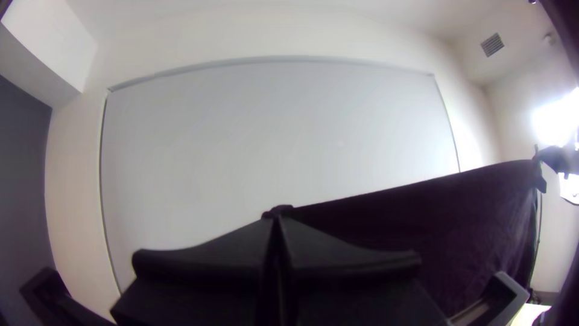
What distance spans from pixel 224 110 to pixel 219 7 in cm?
65.9

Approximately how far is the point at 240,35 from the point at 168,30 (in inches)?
16.03

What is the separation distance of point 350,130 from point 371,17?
0.848 metres

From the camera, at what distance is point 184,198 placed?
70.9 cm

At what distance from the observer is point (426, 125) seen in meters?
0.858

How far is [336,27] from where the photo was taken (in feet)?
2.930

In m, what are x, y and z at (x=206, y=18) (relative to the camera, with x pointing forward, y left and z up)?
(0.838, 0.355, 0.774)

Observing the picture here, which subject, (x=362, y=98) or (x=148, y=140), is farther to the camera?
(x=362, y=98)

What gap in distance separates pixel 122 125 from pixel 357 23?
1.334 meters

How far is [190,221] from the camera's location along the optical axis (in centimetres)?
69.8

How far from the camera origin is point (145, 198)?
2.274ft

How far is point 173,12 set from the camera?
32.77 inches

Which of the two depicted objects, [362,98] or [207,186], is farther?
[362,98]

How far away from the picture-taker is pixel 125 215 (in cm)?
67.4

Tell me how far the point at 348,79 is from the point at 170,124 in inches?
31.02

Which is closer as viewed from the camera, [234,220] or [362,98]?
[234,220]

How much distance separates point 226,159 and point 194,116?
0.724 ft

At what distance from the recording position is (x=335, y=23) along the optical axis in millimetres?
899

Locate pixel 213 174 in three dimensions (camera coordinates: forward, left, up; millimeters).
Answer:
(731, 220, -27)

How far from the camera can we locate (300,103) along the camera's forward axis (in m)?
0.800

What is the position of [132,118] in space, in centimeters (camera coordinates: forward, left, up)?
(73.4, 62.0, 21.4)
